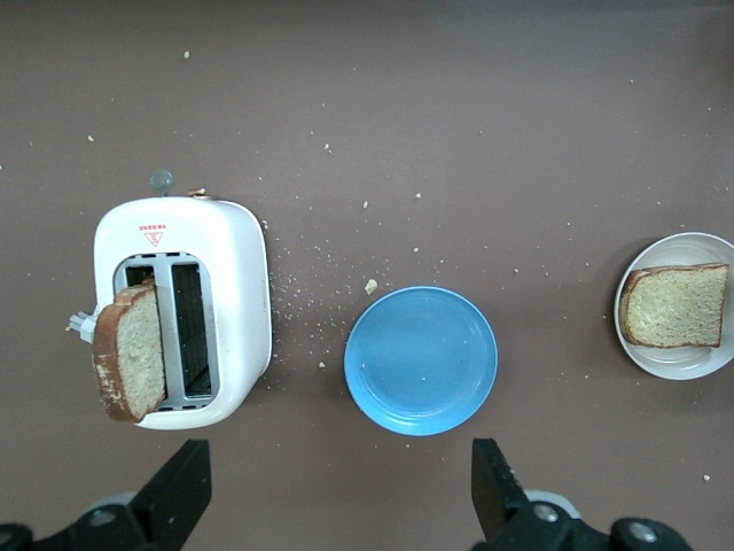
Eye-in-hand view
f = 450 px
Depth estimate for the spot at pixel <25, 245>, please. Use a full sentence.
The spot at pixel <25, 245> sits 21.6 inches from the camera.
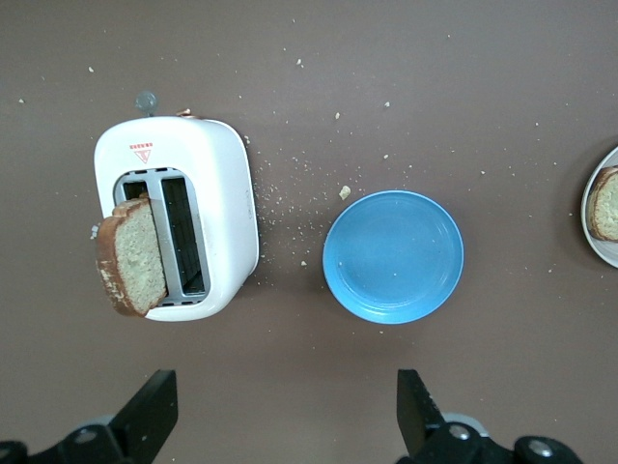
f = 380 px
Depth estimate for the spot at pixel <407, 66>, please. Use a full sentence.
The spot at pixel <407, 66> sits 19.3 inches from the camera.
